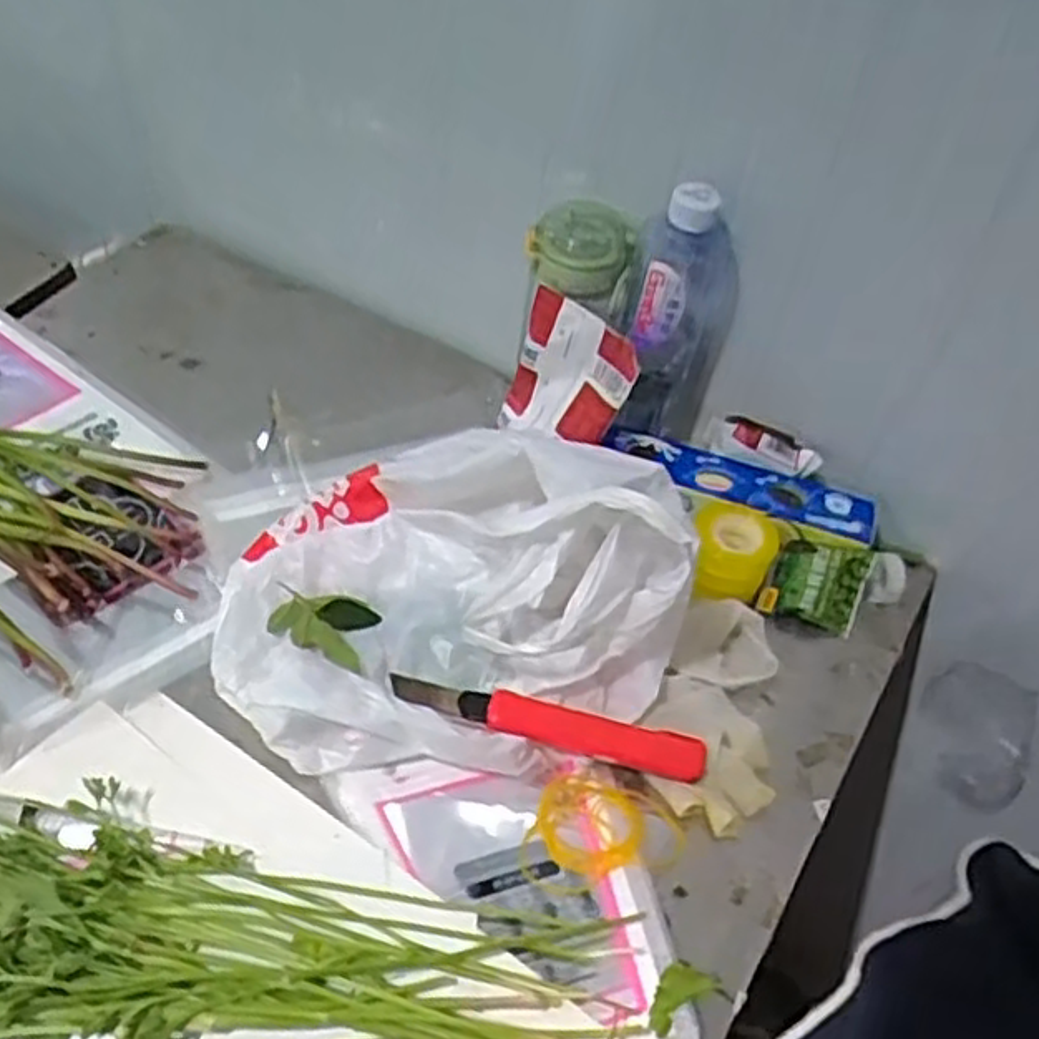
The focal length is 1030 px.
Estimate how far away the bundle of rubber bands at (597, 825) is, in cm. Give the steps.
Edges: (533, 825), (647, 825)
Real size ≈ 7.3 cm
Size in the image = 647 - 533 = 114 px
Distance from the camera = focal length · real size / size in the image = 1030 · 7.3 / 114 = 66.0 cm
